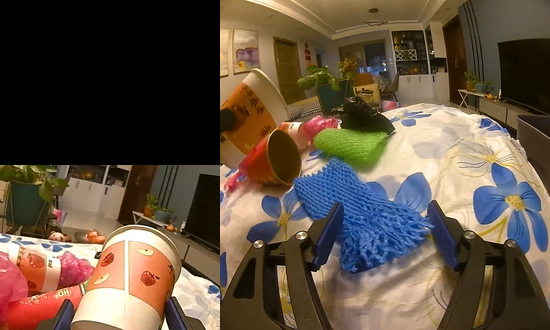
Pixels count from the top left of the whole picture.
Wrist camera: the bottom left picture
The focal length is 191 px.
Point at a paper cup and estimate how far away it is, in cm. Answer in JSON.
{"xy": [127, 288], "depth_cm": 10.2}
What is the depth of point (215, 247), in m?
1.991
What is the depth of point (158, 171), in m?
3.376
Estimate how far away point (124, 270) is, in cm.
11.1
